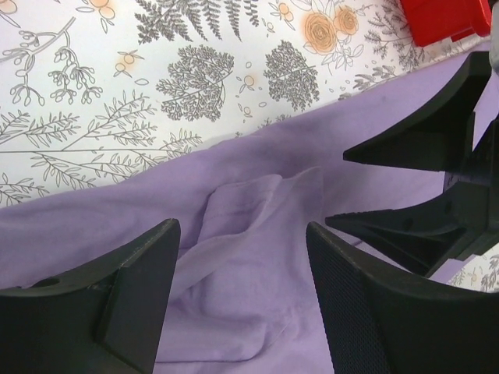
The lilac cloth seen at (243, 315) appears at a camera distance of 23.2 centimetres.
